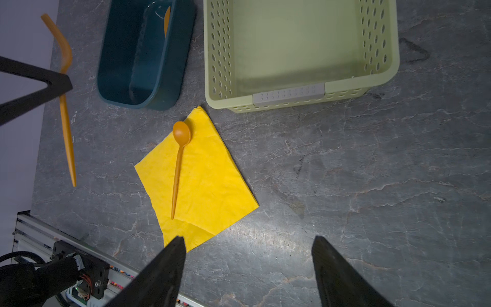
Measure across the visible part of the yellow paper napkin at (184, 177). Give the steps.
Actual size ≈ 20.1 cm
Edges: (163, 139), (216, 234)
Apparent size = √((216 − 163)² + (234 − 139)²) = 109 px
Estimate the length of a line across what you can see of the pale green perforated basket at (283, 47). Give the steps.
Actual size ≈ 21.2 cm
Edges: (205, 56), (399, 56)
Apparent size = 399 − 205 = 194 px
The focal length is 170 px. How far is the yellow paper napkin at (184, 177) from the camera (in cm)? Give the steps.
Depth = focal length × actual size / apparent size = 170 × 20.1 / 109 = 31.3 cm
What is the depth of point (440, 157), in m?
0.210
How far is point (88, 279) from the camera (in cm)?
38.8
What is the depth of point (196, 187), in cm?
31.7
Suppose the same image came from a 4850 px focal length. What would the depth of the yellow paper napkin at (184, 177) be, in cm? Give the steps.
Depth = focal length × actual size / apparent size = 4850 × 20.1 / 109 = 894.4 cm
